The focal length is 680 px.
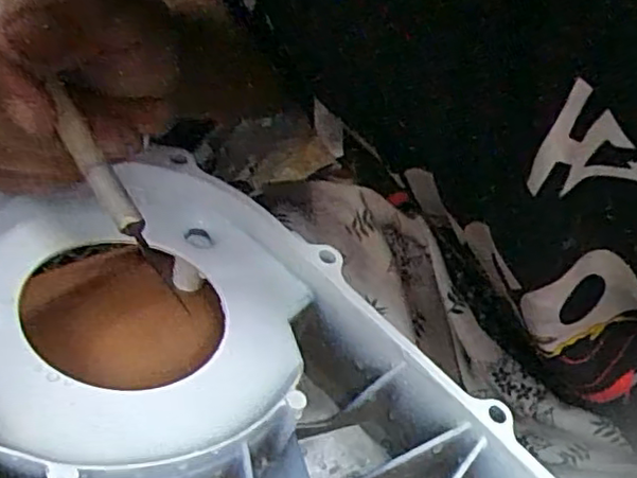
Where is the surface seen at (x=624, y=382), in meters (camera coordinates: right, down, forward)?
(0.139, 0.065, 0.291)

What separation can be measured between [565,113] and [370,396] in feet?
0.49

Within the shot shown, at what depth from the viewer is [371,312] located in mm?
273

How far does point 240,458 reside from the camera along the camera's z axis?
0.23m

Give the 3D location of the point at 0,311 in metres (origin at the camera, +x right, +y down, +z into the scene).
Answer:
(-0.106, 0.025, 0.242)

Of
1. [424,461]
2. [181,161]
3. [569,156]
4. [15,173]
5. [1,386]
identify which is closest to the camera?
[569,156]

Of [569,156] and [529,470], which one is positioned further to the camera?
[529,470]

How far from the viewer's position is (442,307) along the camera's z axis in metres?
0.39

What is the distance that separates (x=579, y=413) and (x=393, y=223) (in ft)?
0.48

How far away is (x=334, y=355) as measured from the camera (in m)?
0.29

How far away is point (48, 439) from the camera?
0.683 feet

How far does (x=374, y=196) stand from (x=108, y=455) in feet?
0.73

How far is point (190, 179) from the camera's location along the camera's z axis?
299 mm

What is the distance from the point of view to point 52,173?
23.5 cm

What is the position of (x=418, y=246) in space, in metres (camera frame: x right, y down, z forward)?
(0.058, 0.005, 0.392)

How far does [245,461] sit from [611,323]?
16.2cm

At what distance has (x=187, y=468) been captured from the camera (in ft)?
0.71

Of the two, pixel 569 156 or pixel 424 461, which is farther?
pixel 424 461

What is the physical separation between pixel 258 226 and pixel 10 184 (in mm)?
93

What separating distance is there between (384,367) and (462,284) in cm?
12.2

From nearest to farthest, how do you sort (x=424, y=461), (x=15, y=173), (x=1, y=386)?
(x=1, y=386)
(x=15, y=173)
(x=424, y=461)

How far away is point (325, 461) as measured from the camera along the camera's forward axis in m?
0.29

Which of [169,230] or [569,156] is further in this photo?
[169,230]
